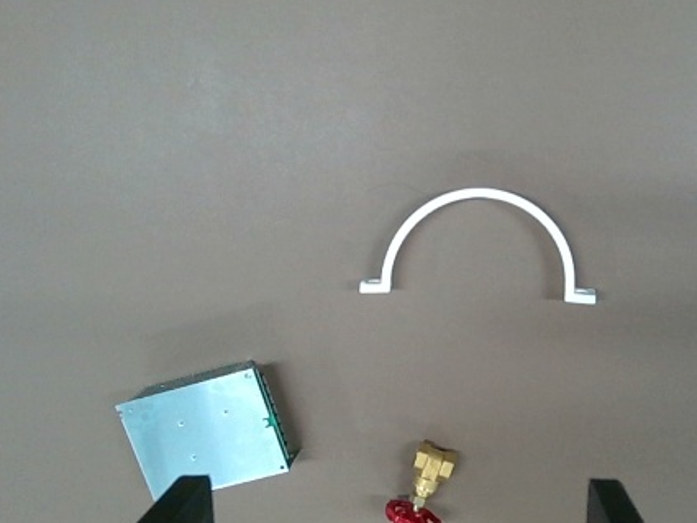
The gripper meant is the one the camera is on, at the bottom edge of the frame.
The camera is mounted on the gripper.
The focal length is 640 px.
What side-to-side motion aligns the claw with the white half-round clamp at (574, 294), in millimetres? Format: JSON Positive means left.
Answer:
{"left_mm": -121}
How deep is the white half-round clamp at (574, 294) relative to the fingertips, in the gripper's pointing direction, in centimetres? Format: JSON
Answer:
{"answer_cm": 36.4}
